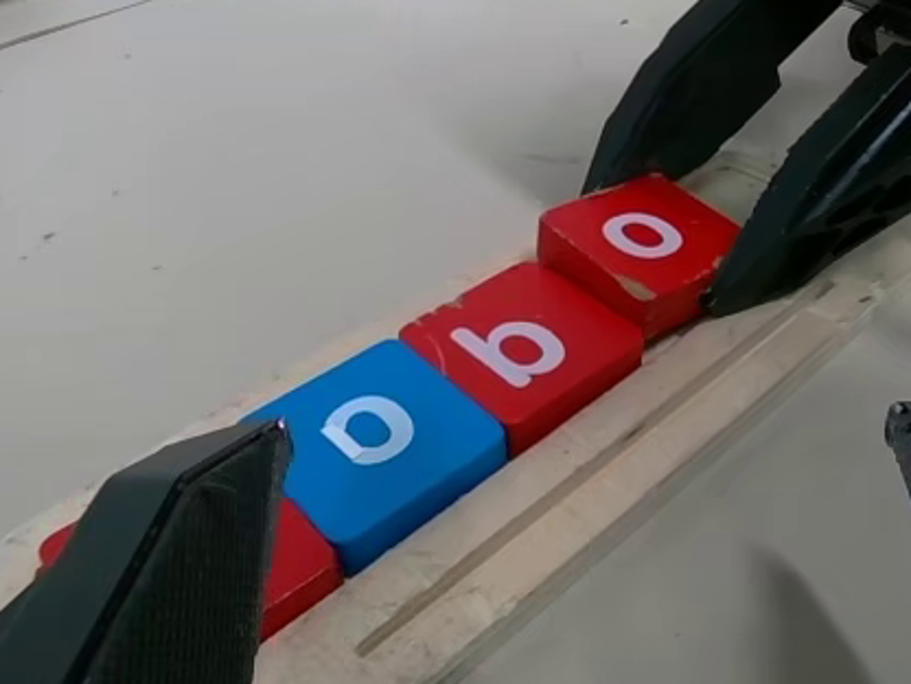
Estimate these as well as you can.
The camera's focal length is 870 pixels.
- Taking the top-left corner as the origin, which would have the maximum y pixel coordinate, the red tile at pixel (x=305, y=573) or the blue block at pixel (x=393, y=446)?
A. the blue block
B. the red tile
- B
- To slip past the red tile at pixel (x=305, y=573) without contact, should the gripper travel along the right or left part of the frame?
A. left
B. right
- B
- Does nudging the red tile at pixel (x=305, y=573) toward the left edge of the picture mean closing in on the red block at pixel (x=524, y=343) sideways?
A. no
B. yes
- A
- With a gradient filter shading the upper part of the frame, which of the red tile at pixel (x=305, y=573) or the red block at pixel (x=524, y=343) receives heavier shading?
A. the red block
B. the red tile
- A
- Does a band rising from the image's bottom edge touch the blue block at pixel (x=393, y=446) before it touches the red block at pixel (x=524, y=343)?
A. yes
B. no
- A
